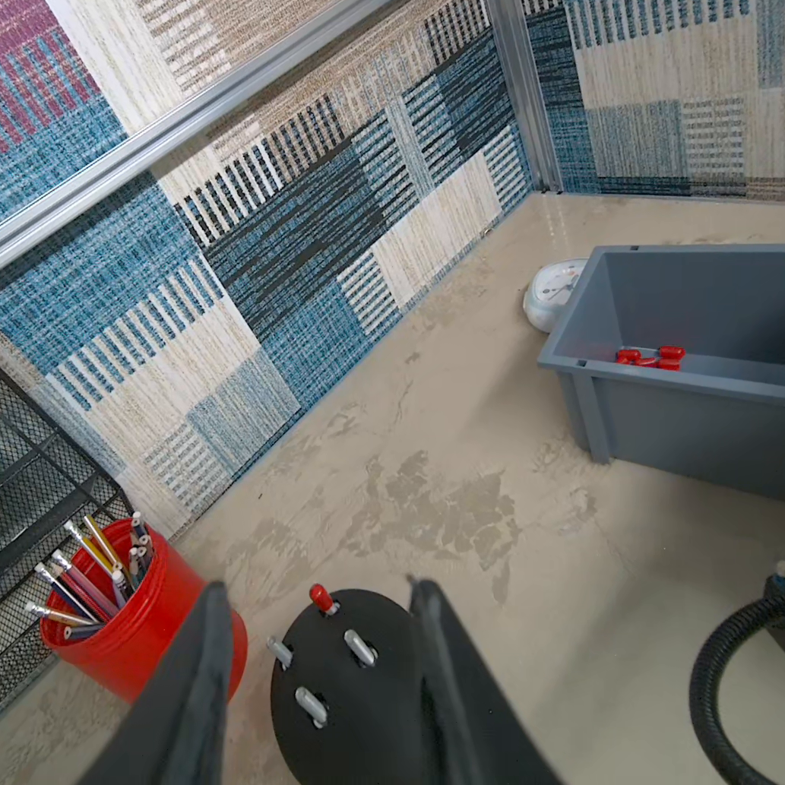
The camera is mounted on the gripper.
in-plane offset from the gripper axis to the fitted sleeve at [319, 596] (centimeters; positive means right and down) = (-0.4, 21.5)
